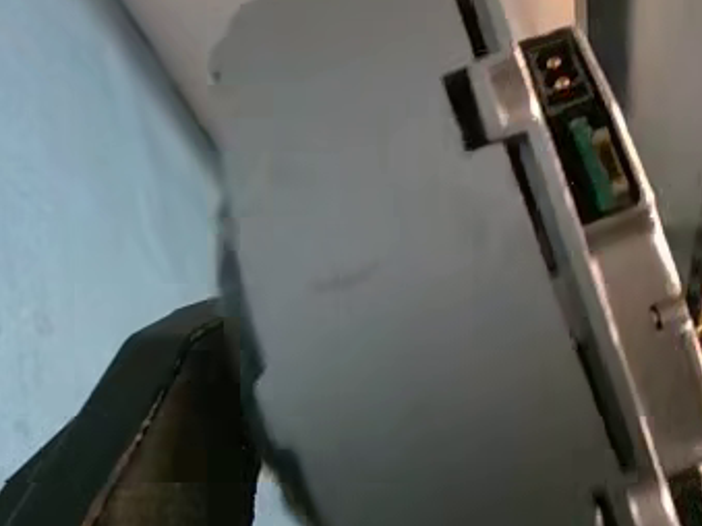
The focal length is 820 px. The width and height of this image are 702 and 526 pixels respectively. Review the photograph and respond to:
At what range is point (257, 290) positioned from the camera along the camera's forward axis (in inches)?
2.96

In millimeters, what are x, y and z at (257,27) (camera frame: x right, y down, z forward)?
(-10, -25, 89)

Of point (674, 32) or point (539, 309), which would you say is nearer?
point (539, 309)

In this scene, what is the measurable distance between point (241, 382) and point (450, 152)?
0.102 feet

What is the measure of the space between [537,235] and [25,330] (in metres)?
0.262

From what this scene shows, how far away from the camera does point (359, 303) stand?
7.2 centimetres

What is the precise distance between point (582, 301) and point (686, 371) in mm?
31

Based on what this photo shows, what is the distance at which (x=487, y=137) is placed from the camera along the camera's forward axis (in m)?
0.071

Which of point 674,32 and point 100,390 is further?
point 674,32

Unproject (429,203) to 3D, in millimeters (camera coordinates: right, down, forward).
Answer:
(7, -5, 70)

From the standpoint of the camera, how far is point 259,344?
75 mm

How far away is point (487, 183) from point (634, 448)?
2.5 cm

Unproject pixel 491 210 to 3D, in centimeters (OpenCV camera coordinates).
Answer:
(1.2, -0.4, 6.9)

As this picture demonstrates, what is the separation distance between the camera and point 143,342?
0.270ft

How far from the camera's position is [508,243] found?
6.8cm

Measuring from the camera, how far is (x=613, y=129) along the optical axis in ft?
0.277

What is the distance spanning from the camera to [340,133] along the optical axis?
0.249ft

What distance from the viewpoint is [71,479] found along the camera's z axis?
0.069 m

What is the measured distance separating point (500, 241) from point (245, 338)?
0.085 ft
